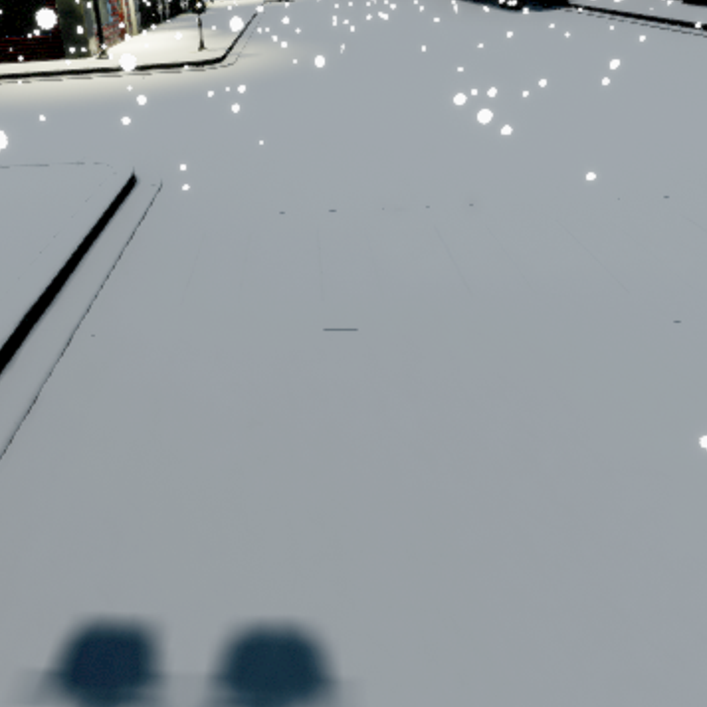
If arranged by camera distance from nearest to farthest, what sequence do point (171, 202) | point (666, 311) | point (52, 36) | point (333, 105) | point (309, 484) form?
point (309, 484) < point (666, 311) < point (171, 202) < point (333, 105) < point (52, 36)

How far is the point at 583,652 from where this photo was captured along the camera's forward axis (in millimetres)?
3378

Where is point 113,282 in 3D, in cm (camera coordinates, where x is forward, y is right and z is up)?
(646, -259, 76)

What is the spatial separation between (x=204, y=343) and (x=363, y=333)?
1.39 metres

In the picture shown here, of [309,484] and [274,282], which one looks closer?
[309,484]

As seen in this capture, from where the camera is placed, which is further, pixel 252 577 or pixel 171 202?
pixel 171 202

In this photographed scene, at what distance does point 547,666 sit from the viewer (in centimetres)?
331

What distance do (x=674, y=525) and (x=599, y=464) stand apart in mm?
516

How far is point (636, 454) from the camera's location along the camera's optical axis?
4524 millimetres

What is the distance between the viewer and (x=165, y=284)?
643cm

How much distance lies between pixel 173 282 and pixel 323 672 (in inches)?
171

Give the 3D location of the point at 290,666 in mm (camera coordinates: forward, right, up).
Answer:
(3197, -331, -1445)

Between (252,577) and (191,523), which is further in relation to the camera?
(191,523)

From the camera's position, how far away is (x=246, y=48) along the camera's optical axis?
23.4 m

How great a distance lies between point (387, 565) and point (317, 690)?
2.50ft

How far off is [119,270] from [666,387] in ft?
17.0

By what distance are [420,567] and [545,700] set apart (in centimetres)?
79

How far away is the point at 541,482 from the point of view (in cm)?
430

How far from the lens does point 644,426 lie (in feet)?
15.6

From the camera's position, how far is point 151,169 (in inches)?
382

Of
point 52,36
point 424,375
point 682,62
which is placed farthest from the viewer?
point 52,36

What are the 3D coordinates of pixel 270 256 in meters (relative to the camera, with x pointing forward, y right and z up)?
(7.02, -0.96, 1.11)

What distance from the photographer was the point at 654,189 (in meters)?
8.78
